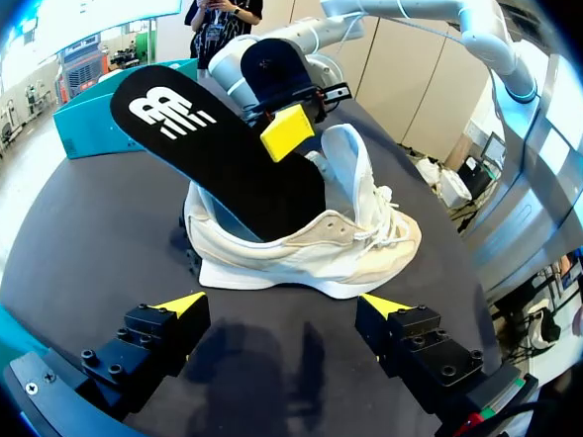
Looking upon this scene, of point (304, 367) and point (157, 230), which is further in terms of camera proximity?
point (157, 230)

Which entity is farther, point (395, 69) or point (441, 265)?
point (395, 69)

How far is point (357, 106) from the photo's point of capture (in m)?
0.764

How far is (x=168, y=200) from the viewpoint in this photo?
27.4 centimetres

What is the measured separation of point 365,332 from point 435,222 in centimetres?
38.0

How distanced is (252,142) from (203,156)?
3.7 cm

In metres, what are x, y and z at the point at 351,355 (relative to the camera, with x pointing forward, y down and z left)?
(0.186, 0.149, -0.067)

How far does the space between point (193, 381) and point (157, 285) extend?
11.4cm

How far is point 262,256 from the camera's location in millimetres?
167

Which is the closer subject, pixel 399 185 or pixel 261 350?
pixel 261 350

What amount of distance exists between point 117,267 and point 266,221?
212 mm

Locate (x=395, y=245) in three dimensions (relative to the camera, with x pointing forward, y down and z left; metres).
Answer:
(0.221, 0.032, -0.121)

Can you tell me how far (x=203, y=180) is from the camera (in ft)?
0.369

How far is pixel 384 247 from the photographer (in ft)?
0.703

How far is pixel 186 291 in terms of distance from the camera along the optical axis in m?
0.199

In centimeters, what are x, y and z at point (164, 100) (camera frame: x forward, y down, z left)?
(9.2, -7.0, 7.4)

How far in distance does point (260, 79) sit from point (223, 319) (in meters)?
0.256

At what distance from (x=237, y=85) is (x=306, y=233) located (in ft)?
1.018

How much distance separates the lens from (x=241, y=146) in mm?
128

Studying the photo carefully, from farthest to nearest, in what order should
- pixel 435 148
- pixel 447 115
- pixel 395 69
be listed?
pixel 435 148
pixel 447 115
pixel 395 69

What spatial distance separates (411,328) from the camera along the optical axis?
5.9 centimetres

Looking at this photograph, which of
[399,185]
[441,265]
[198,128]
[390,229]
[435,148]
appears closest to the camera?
[198,128]

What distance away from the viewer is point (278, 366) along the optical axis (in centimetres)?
16.9
